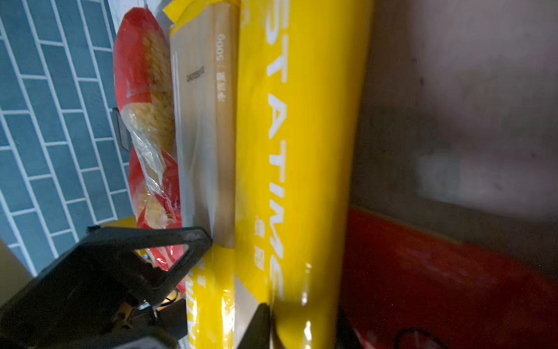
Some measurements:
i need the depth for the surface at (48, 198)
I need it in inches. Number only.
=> 21.0
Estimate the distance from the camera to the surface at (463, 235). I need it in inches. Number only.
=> 2.9
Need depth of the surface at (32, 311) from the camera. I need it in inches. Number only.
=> 4.3
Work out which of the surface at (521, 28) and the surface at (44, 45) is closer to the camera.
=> surface at (521, 28)
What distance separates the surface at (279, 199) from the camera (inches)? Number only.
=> 2.9
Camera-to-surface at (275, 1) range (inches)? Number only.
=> 2.8
